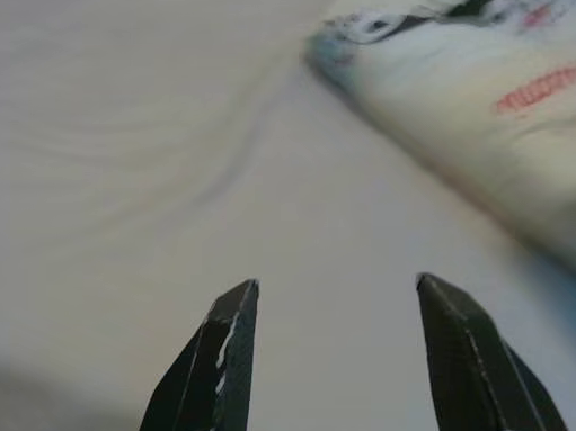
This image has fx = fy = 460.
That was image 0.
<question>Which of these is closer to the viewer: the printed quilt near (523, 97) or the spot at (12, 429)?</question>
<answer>the spot at (12, 429)</answer>
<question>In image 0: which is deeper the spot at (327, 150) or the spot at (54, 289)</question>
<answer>the spot at (327, 150)</answer>
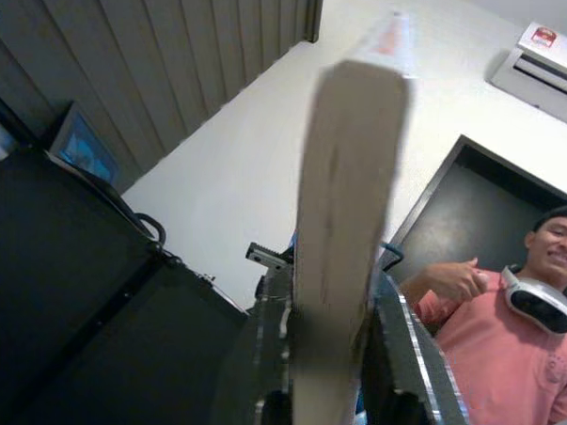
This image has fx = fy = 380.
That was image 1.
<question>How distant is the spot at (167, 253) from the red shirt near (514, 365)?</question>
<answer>80.6 centimetres</answer>
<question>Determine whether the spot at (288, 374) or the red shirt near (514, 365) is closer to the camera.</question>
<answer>the spot at (288, 374)</answer>
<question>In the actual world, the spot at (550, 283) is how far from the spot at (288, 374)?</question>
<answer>109.3 centimetres</answer>
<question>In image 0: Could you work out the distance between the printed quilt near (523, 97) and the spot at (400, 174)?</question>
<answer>12.4 centimetres</answer>
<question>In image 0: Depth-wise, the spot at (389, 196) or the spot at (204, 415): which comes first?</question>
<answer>the spot at (204, 415)</answer>
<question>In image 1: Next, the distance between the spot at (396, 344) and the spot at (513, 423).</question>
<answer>93.7 centimetres</answer>
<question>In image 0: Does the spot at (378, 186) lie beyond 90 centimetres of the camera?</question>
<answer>no</answer>
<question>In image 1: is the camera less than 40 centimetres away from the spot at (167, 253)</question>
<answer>no</answer>
